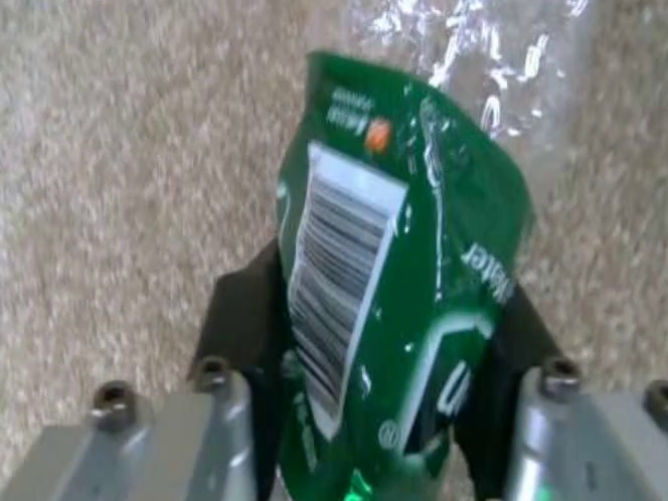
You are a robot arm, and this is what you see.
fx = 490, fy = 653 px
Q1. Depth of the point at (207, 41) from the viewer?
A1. Close to 136 millimetres.

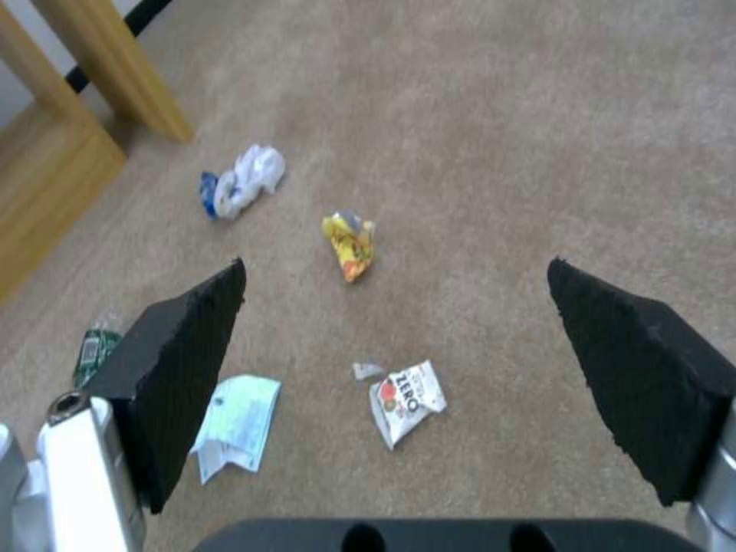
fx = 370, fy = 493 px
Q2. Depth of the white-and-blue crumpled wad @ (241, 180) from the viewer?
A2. Close to 626 millimetres.

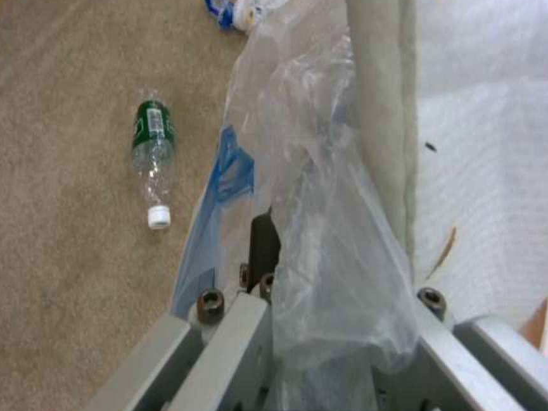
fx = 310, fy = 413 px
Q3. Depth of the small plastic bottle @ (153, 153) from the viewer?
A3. Close to 433 millimetres.

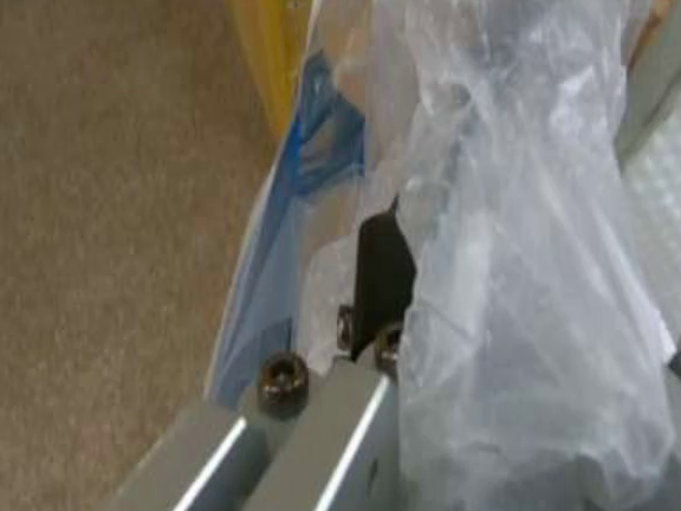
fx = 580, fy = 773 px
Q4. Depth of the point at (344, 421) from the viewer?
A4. Close to 84 millimetres.

